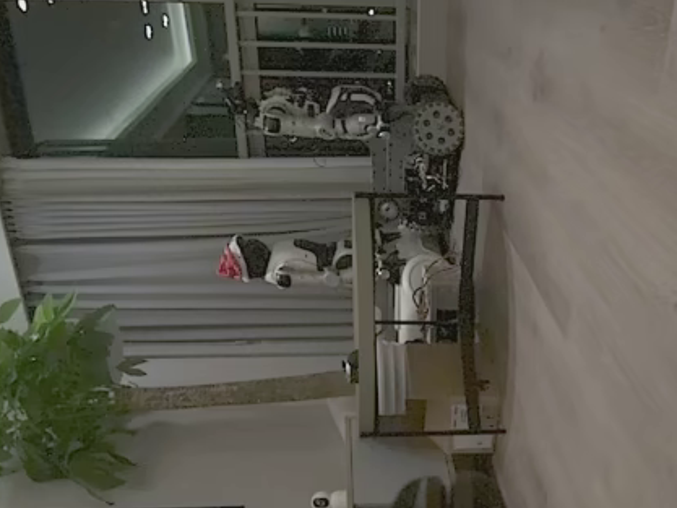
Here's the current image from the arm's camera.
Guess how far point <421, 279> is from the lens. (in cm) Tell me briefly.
The z-distance from the camera to point <421, 279> is 329.5 cm.
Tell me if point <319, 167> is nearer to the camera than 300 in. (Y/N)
Y
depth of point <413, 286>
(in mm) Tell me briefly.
The estimated depth of point <413, 286> from the camera is 3312 mm.
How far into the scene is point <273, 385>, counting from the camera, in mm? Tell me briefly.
From the lens, point <273, 385> is about 3182 mm away.
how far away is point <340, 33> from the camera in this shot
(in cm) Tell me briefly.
The distance from the camera to point <340, 33> is 397.0 cm.
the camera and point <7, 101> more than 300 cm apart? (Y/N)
Y
